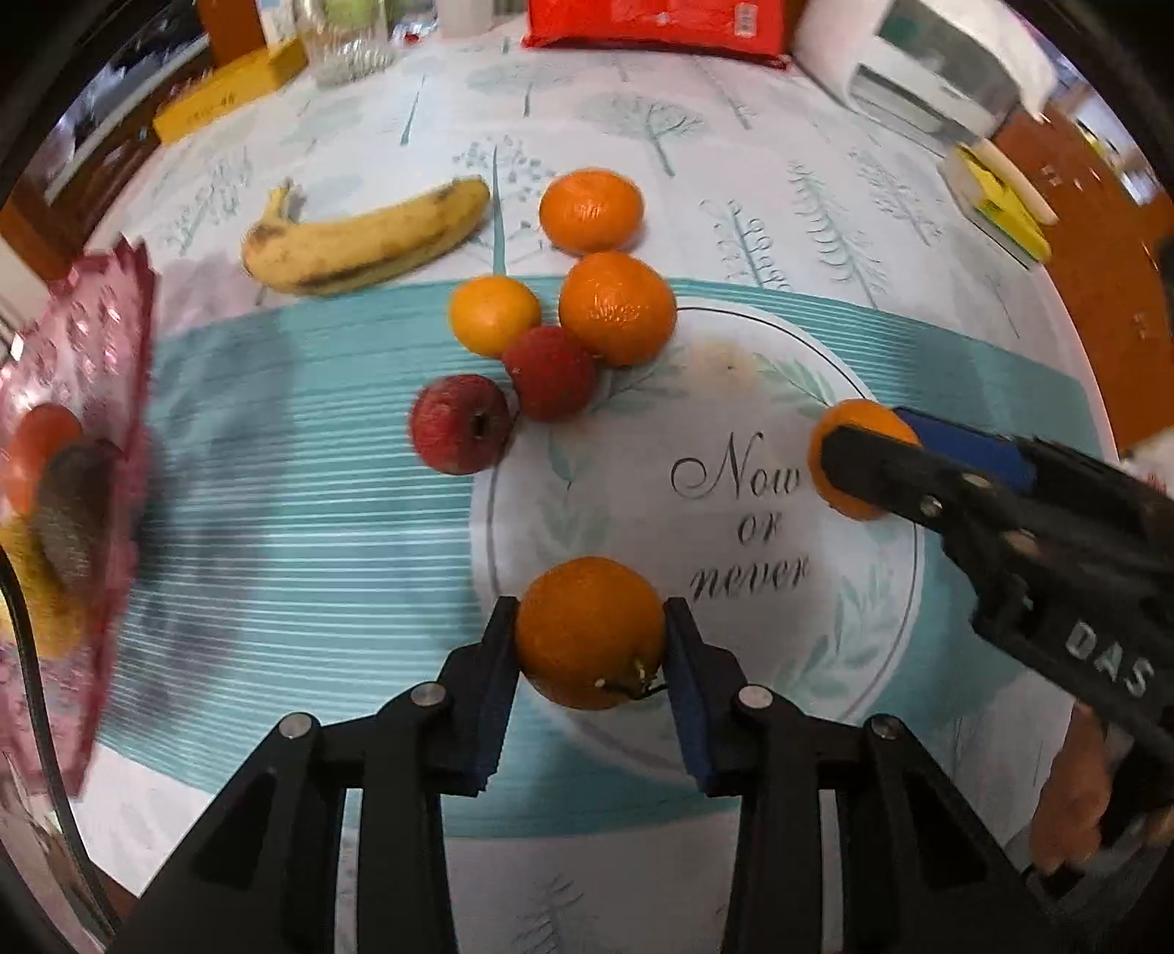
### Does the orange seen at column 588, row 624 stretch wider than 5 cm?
no

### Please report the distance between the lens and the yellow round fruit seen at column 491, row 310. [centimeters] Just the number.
14.9

